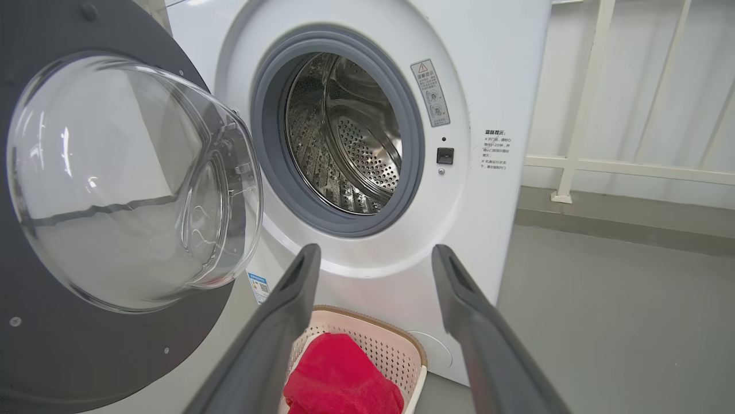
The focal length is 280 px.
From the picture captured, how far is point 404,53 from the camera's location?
14.23 inches

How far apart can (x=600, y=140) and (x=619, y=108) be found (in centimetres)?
12.6

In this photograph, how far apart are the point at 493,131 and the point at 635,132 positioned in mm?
1141

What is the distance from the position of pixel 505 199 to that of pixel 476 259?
0.336ft

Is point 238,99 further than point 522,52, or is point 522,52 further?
point 238,99

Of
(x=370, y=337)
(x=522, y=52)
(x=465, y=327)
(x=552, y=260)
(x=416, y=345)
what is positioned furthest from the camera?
(x=552, y=260)

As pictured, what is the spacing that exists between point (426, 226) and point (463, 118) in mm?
173

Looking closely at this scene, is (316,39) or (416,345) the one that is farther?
(416,345)

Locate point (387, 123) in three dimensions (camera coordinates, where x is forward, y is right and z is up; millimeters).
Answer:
(798, 60, 302)

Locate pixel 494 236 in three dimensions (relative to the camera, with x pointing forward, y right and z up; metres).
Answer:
(0.393, 0.181, -0.008)

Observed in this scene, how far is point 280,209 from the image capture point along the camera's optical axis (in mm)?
610

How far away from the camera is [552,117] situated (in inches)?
44.50

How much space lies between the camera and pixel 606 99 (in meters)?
1.03

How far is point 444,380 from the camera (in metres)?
0.59

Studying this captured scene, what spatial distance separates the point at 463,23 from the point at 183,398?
0.83 meters

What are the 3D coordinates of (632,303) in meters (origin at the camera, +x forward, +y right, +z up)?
(0.752, 0.742, -0.204)

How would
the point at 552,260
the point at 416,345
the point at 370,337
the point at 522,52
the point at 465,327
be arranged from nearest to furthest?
the point at 465,327 → the point at 522,52 → the point at 416,345 → the point at 370,337 → the point at 552,260

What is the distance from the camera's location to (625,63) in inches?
37.84

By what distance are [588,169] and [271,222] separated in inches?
47.06

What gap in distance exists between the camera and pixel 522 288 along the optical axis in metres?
0.83

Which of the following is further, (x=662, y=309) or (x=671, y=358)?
(x=662, y=309)

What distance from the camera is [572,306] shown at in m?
0.76

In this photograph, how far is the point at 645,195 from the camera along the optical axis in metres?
1.13
